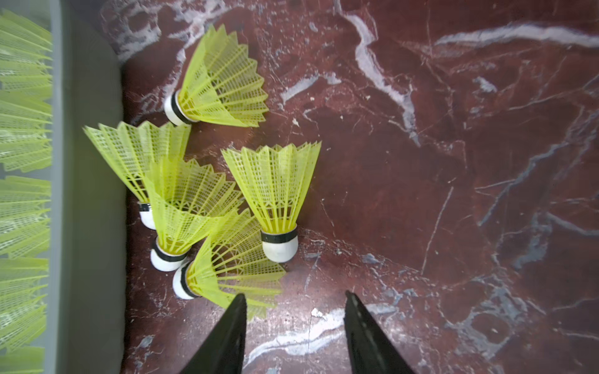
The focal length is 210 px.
Euclidean distance to the neon yellow-green plastic shuttlecock near (236, 250) from fingertips - 8.8 centimetres.
